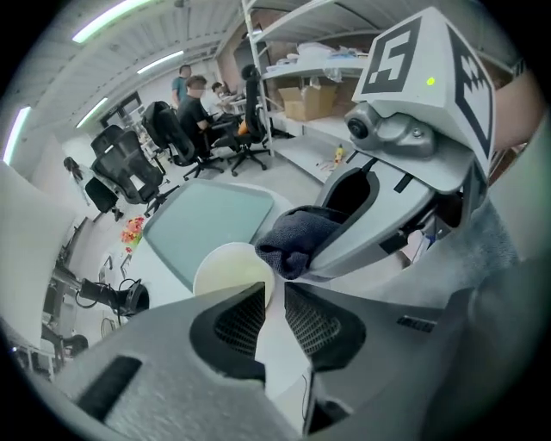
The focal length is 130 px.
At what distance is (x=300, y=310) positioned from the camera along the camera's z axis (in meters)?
0.080

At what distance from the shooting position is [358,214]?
3.06 inches

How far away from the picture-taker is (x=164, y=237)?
26.4 centimetres

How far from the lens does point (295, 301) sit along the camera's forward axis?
0.293 ft

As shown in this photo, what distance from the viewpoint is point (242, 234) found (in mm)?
240

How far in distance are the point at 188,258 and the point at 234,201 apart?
161mm

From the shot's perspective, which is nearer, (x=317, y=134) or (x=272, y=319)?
(x=272, y=319)

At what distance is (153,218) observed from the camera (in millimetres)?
305

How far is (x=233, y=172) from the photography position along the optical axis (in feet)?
5.018

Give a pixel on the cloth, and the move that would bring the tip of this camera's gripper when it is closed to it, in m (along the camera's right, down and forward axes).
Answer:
(293, 241), offset (0.005, -0.038, -0.018)

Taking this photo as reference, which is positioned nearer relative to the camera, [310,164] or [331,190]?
[331,190]

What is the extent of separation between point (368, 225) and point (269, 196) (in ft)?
0.741

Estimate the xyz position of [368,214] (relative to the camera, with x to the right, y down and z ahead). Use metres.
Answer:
(0.058, -0.003, 0.072)

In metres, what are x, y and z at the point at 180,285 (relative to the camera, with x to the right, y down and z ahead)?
(-0.169, 0.118, 0.188)

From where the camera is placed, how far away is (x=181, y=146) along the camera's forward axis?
1175mm

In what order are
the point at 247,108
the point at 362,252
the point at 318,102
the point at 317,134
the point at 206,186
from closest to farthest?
1. the point at 362,252
2. the point at 206,186
3. the point at 318,102
4. the point at 247,108
5. the point at 317,134

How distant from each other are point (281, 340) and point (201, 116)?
1876mm

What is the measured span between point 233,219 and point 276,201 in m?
0.098

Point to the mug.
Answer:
[230,272]
